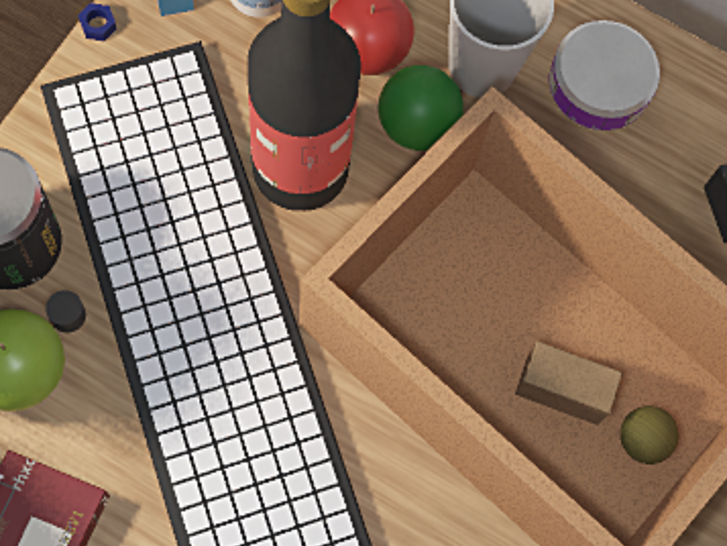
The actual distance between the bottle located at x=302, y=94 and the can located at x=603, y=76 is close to 31 cm.
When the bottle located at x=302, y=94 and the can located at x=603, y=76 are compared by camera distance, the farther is the can.
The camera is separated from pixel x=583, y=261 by 113 cm.
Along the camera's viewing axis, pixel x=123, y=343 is 109 cm out.
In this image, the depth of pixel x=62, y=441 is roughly 108 cm.
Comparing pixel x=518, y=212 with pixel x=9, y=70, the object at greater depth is pixel x=9, y=70.
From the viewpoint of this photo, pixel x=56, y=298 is 109 cm away.
